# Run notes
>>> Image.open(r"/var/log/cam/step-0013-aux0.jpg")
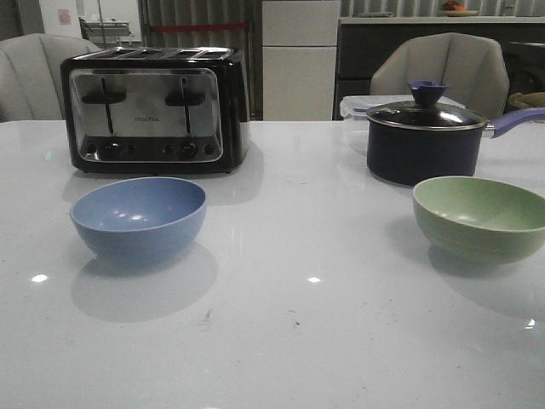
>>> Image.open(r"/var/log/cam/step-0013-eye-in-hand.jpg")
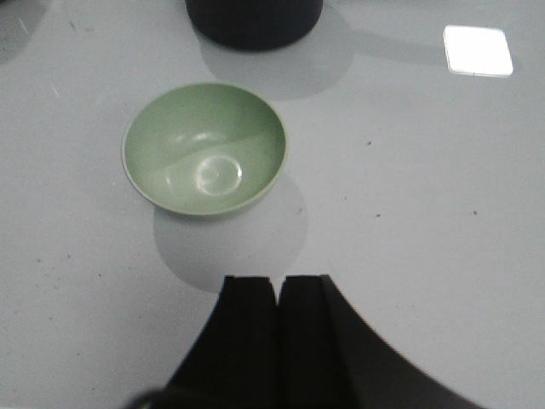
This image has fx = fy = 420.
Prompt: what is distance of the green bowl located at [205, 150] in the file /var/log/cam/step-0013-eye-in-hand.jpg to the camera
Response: 41.3 cm

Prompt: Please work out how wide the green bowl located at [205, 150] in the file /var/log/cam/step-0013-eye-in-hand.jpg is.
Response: 13.5 cm

